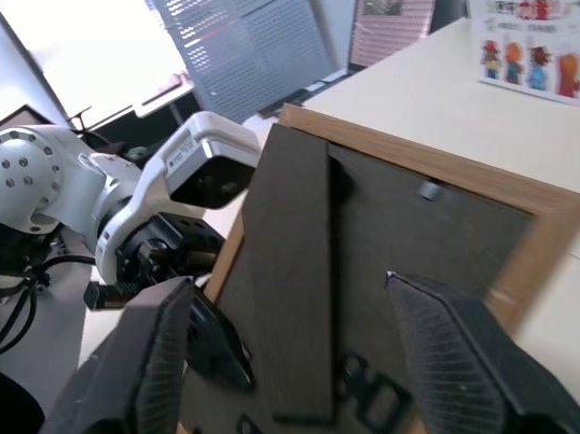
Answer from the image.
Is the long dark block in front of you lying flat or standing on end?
Lying flat

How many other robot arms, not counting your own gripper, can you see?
One

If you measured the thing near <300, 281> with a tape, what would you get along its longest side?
0.127 meters.

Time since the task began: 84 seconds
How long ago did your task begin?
The task began 84 seconds ago.

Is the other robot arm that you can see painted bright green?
No, the other robot arm is mostly white with black parts.

